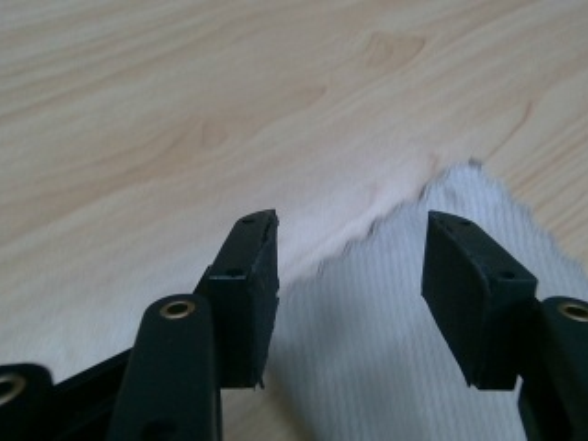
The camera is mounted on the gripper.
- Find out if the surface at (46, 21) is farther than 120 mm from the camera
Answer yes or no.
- yes
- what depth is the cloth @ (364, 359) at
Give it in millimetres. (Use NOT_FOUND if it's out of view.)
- 135 mm
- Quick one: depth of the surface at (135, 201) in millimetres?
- 161 mm
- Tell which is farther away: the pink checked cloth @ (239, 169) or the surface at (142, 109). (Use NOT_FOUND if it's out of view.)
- NOT_FOUND
